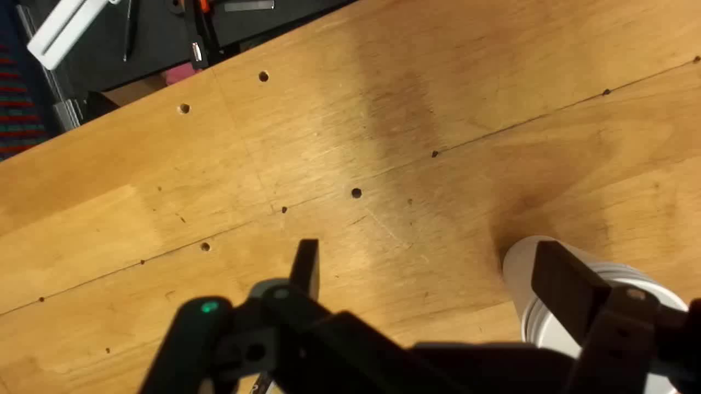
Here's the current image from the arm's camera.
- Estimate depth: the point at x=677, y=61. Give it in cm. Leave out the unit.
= 31.5
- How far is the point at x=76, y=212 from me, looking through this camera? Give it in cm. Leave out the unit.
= 39.9
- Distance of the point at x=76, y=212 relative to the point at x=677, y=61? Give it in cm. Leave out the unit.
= 54.9
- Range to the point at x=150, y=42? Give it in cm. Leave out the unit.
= 48.3
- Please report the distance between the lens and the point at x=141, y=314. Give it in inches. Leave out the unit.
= 16.3
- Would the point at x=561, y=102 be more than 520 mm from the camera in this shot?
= nope
